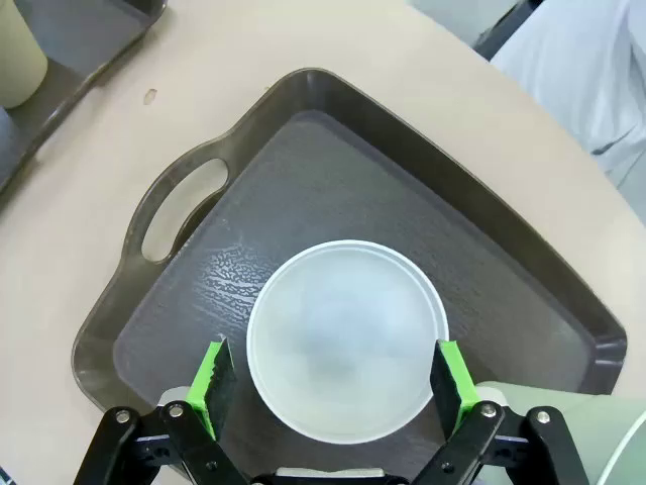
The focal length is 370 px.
Query: Work out how far the surface at x=91, y=403 is from the camera's viewpoint. (Unit: mm)
Result: approx. 215 mm
Query: Please identify which of the surface at x=167, y=35 and the surface at x=429, y=340 is nearest the camera.
Result: the surface at x=429, y=340
Query: depth of the surface at x=488, y=125
(Unit: mm)
Result: approx. 292 mm
